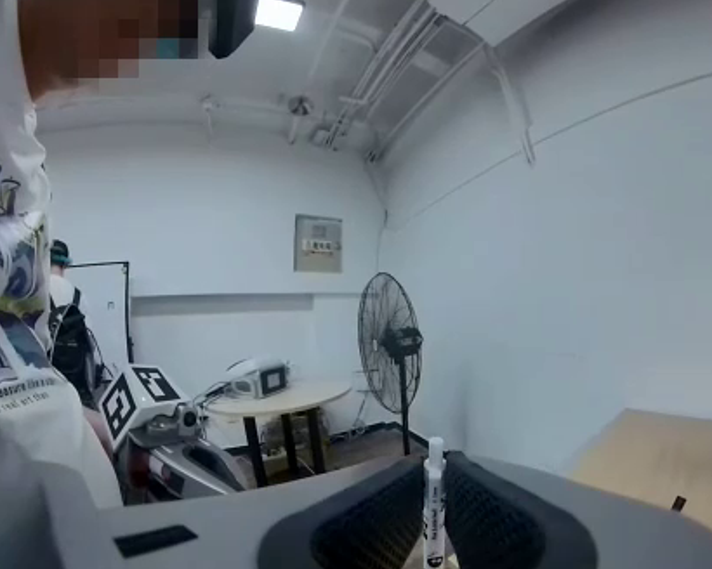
the point at column 320, row 236 camera distance (m): 2.63
closer to camera (the point at column 495, row 203 vs the point at column 273, row 259): point at column 495, row 203
line length the point at column 355, row 377 to the point at column 558, row 91 (m): 2.75
the point at column 235, row 212 camera range (m): 2.40
distance from the point at column 495, row 203 to the point at column 320, row 236 (m): 1.67
the point at column 358, row 285 depth from viewpoint (m): 2.69
